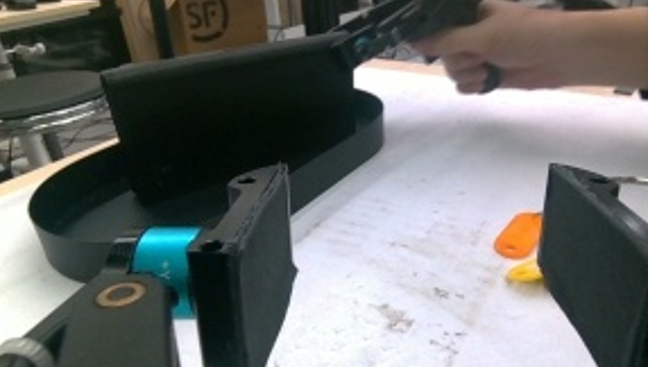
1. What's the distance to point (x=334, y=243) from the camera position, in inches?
Estimated at 12.0 inches.
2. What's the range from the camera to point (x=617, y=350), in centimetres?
Roughly 7.6 centimetres.
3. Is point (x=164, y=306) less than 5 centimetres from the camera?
No
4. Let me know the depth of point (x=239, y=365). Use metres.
Roughly 0.082 metres from the viewpoint.
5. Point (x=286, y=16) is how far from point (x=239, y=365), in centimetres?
Roughly 233.9 centimetres.
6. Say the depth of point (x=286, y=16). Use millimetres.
That's 2280 millimetres.
